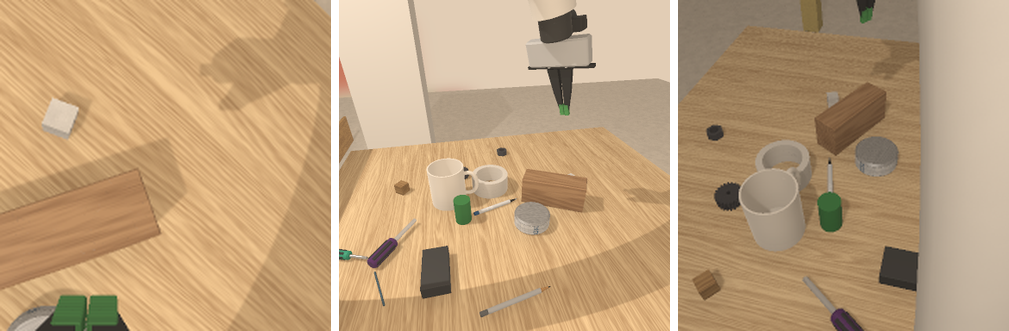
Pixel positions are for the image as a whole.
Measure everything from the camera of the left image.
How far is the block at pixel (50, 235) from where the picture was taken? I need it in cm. 32.2 centimeters.
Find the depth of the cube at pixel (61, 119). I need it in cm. 38.7 centimeters.
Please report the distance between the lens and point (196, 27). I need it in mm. 462 millimeters.
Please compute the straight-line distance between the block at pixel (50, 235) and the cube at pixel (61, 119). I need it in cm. 11.3 centimeters.
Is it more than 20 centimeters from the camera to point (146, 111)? Yes.
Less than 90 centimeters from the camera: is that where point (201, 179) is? Yes.
